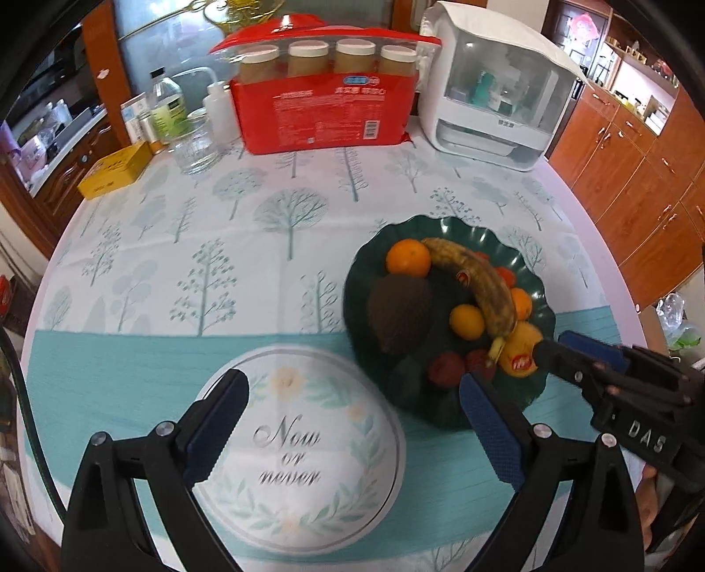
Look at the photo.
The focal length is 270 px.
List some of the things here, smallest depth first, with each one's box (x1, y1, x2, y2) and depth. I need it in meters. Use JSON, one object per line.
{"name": "orange fruit", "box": [497, 321, 543, 378], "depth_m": 0.207}
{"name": "brown avocado", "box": [367, 274, 432, 355], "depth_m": 0.214}
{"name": "dark red fruit", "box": [427, 351, 466, 389], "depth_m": 0.215}
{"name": "dark red fruit", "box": [465, 349, 497, 381], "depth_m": 0.219}
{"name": "banana", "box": [421, 238, 517, 362], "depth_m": 0.219}
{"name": "dark green scalloped plate", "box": [343, 216, 556, 430], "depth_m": 0.228}
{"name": "orange fruit", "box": [449, 304, 486, 341], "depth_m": 0.235}
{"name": "orange fruit", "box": [510, 287, 533, 320], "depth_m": 0.242}
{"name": "orange fruit", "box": [386, 238, 431, 278], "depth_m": 0.258}
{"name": "orange fruit", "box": [495, 267, 516, 289], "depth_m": 0.267}
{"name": "red food package", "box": [211, 15, 440, 154], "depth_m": 0.320}
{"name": "clear drinking glass", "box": [170, 117, 220, 175], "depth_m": 0.354}
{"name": "clear plastic bottle", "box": [204, 82, 241, 150], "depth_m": 0.354}

